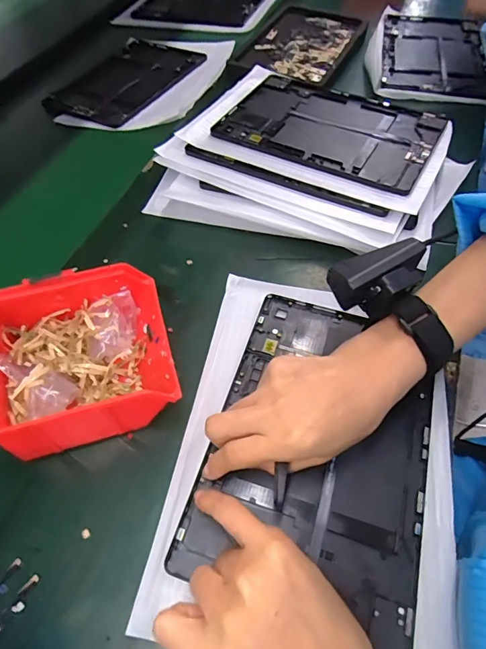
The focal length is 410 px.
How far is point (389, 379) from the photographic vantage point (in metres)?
0.279

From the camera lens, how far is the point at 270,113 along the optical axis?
495 mm

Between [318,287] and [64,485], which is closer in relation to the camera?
[64,485]

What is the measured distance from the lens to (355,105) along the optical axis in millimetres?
505

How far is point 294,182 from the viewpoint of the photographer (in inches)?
16.87

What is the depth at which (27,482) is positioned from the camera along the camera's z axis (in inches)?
11.97

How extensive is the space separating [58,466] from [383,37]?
0.759 meters

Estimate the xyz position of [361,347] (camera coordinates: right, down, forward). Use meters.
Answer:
(0.085, 0.016, 0.293)

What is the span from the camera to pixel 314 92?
52.0 centimetres

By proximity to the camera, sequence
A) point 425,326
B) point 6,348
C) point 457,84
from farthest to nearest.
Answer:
point 457,84 > point 6,348 > point 425,326

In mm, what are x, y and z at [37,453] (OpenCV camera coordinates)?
(-152, 95, 303)

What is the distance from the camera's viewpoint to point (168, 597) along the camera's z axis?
9.95 inches

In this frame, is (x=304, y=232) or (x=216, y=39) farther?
(x=216, y=39)

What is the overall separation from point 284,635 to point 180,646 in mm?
54

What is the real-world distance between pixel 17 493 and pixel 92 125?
484 mm

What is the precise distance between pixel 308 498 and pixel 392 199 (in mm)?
291

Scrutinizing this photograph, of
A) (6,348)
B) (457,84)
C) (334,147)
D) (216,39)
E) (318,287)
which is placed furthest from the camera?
(216,39)

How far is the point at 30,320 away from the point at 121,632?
23.8 cm

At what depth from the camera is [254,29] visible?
715mm

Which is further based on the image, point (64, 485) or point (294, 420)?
point (64, 485)

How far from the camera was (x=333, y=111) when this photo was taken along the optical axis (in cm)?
50.0

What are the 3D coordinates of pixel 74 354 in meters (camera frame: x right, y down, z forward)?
(-0.134, 0.024, 0.326)

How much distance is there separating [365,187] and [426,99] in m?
0.280
